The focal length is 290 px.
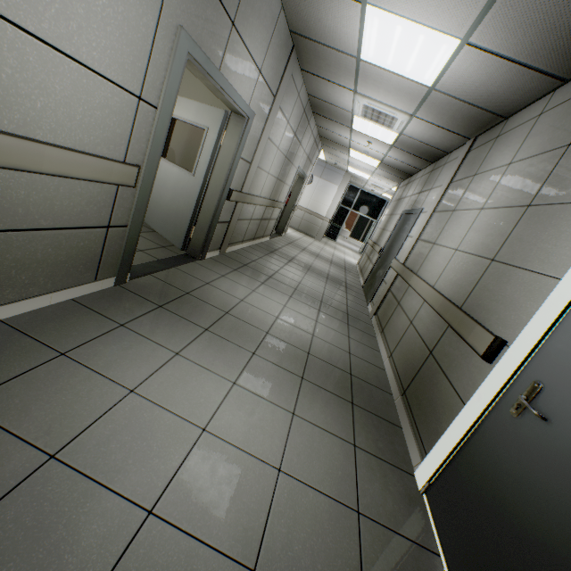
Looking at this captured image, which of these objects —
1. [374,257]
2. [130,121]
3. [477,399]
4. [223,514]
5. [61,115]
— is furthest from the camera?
[374,257]

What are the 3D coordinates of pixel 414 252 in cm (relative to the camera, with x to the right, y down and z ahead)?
(211, -53, 468)

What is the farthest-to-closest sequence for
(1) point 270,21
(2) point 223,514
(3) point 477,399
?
(1) point 270,21 > (3) point 477,399 > (2) point 223,514

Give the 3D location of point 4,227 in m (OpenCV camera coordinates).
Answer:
(-1.59, -0.33, 1.62)

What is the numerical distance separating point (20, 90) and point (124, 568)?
7.05 ft

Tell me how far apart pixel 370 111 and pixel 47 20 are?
4.75 m

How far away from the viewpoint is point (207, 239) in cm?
426

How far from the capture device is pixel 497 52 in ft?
8.48

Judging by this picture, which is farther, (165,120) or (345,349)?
(345,349)

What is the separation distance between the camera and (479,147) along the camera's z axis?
13.2 feet

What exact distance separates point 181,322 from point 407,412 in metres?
2.24

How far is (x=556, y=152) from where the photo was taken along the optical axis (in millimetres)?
2281

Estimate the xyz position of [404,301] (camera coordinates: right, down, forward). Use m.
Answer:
(1.70, 0.22, 4.07)

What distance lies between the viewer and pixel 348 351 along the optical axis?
3578 millimetres

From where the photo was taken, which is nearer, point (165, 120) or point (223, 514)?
point (223, 514)

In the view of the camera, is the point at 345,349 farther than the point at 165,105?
Yes

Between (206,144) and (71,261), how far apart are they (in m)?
2.58

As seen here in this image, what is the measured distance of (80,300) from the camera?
2.33m

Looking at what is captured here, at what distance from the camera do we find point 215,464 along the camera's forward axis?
154 centimetres

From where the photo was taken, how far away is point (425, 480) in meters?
1.95

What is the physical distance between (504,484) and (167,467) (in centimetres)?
168

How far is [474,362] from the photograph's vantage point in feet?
6.78

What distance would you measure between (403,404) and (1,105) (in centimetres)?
347
